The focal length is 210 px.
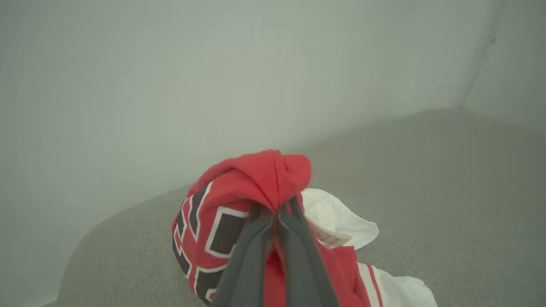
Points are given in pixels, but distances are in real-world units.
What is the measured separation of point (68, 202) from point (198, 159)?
0.254m

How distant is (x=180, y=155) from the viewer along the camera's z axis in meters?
0.458

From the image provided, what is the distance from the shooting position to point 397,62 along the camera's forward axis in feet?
2.115

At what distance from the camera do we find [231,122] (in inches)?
18.79

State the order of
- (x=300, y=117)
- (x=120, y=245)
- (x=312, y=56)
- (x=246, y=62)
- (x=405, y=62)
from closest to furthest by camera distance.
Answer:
1. (x=120, y=245)
2. (x=246, y=62)
3. (x=312, y=56)
4. (x=300, y=117)
5. (x=405, y=62)

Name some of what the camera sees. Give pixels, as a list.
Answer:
- seat (448, 192)

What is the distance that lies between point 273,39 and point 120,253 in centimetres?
44.2

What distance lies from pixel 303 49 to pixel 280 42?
2.47 inches

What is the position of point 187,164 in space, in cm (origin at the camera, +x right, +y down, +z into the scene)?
(-19.1, -1.3, 47.8)

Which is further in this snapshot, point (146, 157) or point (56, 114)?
point (146, 157)

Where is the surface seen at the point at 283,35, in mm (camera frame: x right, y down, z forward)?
(25, -277, 425)

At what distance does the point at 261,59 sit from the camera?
0.431 meters

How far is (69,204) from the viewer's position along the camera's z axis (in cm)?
39.0

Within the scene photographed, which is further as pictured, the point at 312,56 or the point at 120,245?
the point at 312,56

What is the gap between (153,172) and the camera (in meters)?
0.447

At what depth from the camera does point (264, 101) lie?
0.489 metres

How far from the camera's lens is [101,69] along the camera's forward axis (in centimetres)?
31.4

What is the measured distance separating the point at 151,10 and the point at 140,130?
0.650 feet
